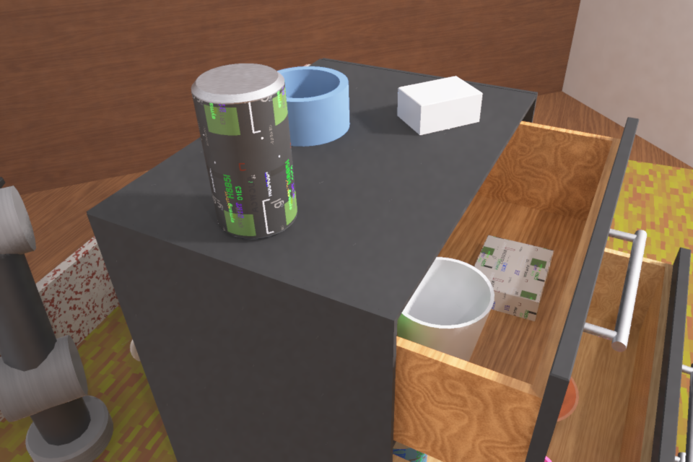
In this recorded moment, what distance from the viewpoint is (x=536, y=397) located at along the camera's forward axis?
1.207ft

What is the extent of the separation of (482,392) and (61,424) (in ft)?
2.038

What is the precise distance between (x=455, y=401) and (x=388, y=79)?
43.5cm

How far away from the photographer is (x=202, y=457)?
66.8 cm

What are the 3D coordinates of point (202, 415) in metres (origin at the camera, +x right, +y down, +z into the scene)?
(-0.152, 0.195, 0.604)

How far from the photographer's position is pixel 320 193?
19.89 inches

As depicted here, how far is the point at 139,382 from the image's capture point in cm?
91.0

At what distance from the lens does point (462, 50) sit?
10.960 ft

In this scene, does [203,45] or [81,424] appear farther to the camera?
[203,45]

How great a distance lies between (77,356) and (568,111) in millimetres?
3367

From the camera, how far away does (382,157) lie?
0.554 m

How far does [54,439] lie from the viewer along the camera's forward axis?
77.5 cm

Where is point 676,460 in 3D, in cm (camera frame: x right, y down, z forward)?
(39.9, 27.8, 69.2)

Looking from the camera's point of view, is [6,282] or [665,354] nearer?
[665,354]

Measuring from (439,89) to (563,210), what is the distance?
0.241 m

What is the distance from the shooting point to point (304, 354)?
449 millimetres

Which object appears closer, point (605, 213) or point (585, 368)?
point (605, 213)
